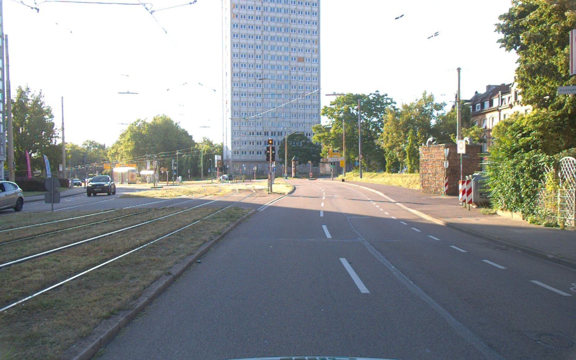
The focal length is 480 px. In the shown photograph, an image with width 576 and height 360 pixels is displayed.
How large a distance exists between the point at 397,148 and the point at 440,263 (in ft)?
206

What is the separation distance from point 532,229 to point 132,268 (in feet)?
38.3

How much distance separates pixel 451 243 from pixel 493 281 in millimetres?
4488

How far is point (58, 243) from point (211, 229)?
12.7 ft

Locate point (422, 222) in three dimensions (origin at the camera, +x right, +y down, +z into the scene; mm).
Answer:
(4804, 1589, 17871)

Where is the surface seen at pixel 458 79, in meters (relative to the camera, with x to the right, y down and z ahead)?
(14.03, -7.92, 41.08)

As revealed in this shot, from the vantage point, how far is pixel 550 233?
13.1 meters

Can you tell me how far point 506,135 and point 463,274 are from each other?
39.5ft

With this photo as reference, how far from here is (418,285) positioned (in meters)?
7.36

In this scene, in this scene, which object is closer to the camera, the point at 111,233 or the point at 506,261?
the point at 506,261

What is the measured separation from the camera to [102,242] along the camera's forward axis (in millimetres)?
10734

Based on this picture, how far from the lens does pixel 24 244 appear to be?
10421 millimetres

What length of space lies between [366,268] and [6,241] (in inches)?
323

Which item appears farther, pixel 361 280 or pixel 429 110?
pixel 429 110

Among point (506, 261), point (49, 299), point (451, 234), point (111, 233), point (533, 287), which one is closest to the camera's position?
point (49, 299)

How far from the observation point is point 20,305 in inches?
211

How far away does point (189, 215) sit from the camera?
18.4m

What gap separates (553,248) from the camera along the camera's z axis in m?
10.7

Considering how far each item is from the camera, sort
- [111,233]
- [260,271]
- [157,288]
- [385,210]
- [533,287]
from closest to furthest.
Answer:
1. [157,288]
2. [533,287]
3. [260,271]
4. [111,233]
5. [385,210]

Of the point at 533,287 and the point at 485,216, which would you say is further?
the point at 485,216

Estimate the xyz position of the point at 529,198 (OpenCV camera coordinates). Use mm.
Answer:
(8063, 704, 16478)

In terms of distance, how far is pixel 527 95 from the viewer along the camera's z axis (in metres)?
22.1

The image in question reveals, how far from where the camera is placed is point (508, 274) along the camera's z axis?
826cm
